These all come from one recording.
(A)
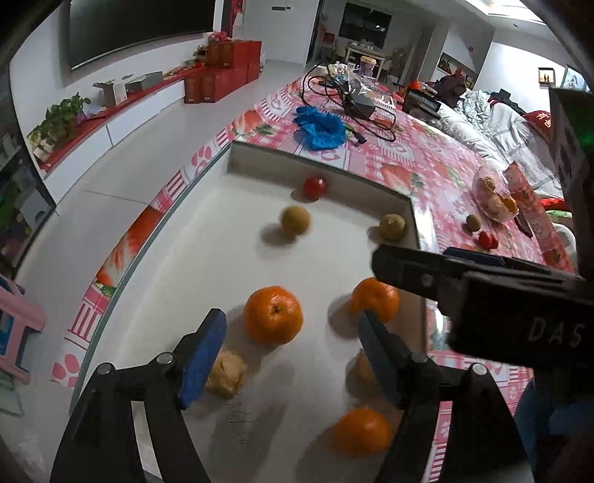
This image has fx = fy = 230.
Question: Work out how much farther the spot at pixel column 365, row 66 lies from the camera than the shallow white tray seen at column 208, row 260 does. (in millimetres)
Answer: 645

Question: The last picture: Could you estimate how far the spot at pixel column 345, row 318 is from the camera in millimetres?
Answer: 168

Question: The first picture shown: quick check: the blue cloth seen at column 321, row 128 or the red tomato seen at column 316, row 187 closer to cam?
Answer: red tomato

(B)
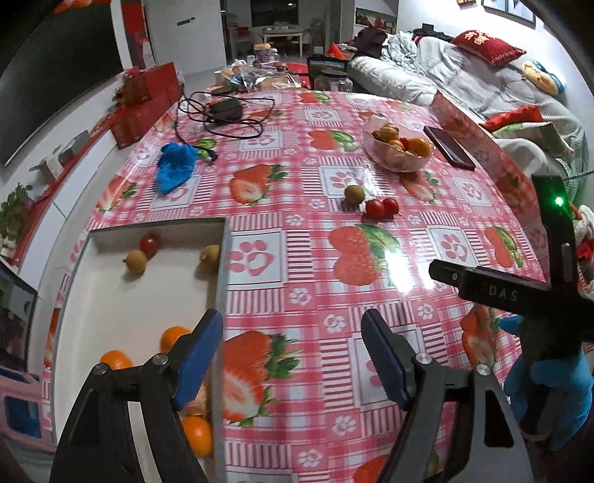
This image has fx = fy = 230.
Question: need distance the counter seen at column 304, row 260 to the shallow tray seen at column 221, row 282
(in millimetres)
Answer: 89

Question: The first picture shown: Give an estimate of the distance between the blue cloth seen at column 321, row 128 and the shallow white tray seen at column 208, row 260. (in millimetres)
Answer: 285

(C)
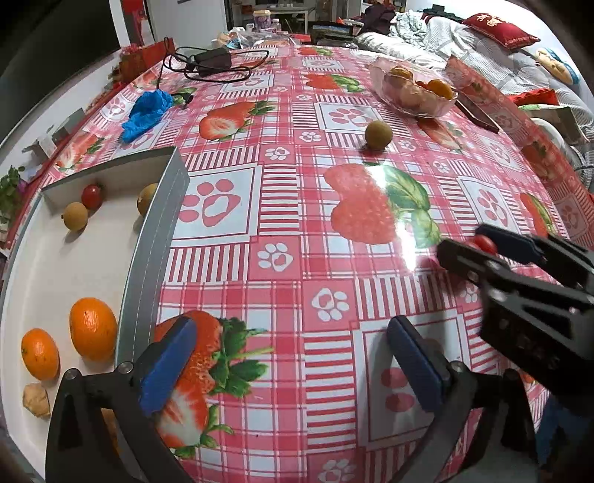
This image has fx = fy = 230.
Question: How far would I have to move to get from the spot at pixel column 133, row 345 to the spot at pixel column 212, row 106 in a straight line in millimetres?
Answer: 269

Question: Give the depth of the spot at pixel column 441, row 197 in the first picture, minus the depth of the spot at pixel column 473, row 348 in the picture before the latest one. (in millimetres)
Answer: 132

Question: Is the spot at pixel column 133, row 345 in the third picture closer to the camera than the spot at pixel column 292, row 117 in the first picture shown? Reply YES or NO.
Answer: YES

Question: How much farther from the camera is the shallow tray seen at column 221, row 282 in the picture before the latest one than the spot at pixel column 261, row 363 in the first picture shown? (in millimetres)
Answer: 48

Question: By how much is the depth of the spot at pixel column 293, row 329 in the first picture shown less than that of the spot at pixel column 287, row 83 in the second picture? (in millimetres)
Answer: 591

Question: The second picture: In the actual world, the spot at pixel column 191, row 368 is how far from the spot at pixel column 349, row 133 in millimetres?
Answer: 445

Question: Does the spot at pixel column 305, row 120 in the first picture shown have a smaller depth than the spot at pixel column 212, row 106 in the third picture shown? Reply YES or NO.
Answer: NO

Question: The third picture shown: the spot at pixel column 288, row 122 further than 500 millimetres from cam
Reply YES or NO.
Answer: NO

